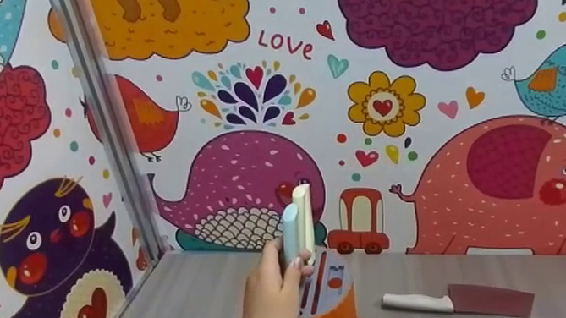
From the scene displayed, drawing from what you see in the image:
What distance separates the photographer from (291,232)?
0.555m

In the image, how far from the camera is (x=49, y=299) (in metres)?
0.806

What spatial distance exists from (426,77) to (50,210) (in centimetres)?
68.3

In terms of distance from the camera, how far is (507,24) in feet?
2.228

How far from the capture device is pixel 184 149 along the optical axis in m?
0.948

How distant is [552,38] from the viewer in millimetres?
672

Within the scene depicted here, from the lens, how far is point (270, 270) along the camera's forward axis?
0.525 meters

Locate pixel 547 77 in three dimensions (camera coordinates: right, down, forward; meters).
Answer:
(0.455, -0.142, 0.699)

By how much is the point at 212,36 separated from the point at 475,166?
545 mm

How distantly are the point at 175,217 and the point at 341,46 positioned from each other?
0.542 m

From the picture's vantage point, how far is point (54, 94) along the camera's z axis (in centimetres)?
82.9

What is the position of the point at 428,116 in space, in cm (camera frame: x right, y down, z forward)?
(26.9, -7.9, 78.6)

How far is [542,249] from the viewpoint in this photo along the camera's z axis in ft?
2.811

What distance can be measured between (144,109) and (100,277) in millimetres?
336

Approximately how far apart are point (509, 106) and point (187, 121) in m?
0.614

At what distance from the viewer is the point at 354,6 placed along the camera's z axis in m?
0.730

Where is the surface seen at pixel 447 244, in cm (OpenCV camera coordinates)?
(35.5, 18.6, 90.5)
